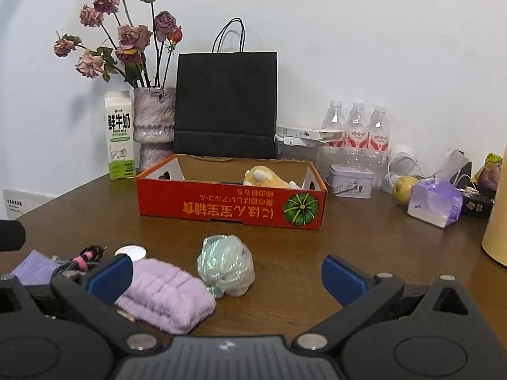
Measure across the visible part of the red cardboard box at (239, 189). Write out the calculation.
Physical size ≈ 32.6 cm
Opposite edges: (137, 181), (325, 197)
Apparent size = √((325 − 137)² + (197 − 181)²) = 189 px
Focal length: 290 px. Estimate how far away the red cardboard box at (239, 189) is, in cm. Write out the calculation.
Depth = focal length × physical size ÷ apparent size = 290 × 32.6 ÷ 189 = 50.0 cm
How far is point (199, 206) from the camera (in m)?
0.500
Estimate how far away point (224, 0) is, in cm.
71.2
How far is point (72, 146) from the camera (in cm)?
95.6
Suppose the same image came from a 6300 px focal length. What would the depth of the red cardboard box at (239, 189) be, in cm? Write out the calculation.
Depth = focal length × physical size ÷ apparent size = 6300 × 32.6 ÷ 189 = 1086.7 cm
